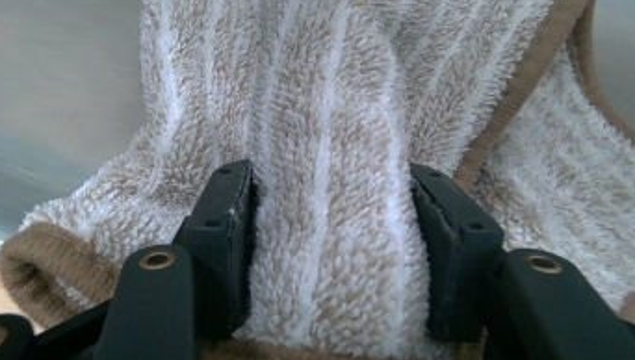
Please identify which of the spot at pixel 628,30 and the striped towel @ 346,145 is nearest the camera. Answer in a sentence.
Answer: The spot at pixel 628,30 and the striped towel @ 346,145 differ in depth, and the closer of them is the striped towel @ 346,145.
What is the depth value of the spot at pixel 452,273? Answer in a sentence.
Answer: The z-distance from the camera to the spot at pixel 452,273 is 76 millimeters.
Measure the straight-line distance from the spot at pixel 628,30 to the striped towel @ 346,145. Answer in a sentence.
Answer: Between the spot at pixel 628,30 and the striped towel @ 346,145, the distance is 207 millimeters.
